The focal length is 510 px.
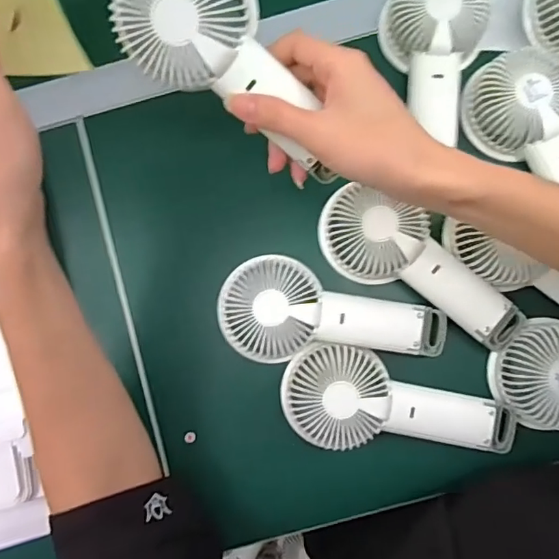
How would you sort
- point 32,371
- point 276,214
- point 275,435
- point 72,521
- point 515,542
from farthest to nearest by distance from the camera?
point 276,214, point 275,435, point 72,521, point 32,371, point 515,542

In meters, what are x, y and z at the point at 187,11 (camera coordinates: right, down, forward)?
(-0.054, -0.156, 0.300)

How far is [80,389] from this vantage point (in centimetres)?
34.2

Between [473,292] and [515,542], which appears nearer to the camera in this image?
[515,542]

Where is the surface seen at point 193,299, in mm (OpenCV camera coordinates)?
(-79, 19, 471)

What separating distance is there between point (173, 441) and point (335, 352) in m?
0.160

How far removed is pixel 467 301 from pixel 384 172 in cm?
16.3

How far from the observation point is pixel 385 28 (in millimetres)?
444

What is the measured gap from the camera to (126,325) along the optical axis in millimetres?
450

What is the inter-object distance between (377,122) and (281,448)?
0.280 m

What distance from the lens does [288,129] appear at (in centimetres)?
31.1

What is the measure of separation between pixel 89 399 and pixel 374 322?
8.67 inches

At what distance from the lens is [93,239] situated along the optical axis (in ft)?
1.496

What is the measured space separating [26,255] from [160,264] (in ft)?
0.573

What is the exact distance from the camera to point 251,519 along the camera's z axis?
425mm

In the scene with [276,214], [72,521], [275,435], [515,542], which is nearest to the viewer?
[515,542]

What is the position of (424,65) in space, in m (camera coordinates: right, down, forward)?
(0.119, -0.177, 0.424)

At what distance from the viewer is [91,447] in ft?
1.174

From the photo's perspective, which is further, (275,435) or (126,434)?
(275,435)

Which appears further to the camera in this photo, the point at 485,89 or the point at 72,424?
the point at 485,89

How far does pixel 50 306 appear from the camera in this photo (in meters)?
0.312

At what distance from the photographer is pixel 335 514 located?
425 mm
